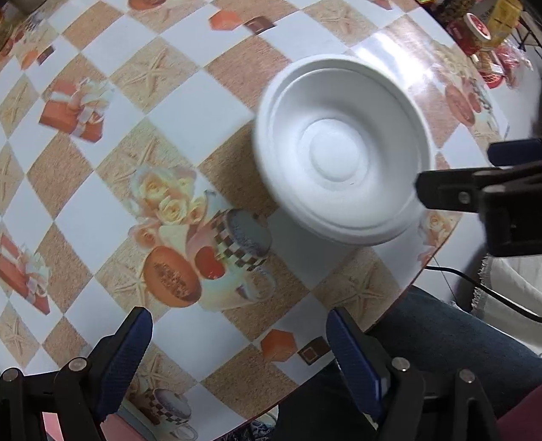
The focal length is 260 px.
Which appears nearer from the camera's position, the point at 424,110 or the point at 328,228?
the point at 328,228

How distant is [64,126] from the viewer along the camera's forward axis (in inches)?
6.90

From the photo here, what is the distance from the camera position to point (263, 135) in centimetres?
14.5

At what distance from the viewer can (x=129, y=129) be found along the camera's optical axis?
0.184 metres

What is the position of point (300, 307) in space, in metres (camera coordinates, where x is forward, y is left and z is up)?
(0.199, -0.025, -0.068)

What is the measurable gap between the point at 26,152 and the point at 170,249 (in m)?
0.190

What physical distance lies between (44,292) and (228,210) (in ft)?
0.639

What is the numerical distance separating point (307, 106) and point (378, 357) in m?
0.169

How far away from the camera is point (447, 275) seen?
2.683 feet

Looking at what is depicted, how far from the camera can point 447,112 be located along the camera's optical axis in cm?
21.8

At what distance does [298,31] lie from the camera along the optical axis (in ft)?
0.664

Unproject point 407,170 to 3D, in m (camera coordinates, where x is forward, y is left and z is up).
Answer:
(0.175, -0.102, 0.038)

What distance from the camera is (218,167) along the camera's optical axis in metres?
0.193

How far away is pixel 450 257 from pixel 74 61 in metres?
1.112

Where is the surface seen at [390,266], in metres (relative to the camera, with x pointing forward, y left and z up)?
(0.208, -0.104, -0.037)

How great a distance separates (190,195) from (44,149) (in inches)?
6.27

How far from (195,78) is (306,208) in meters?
0.145

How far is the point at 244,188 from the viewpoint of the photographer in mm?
196

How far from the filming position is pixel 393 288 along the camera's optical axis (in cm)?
20.8
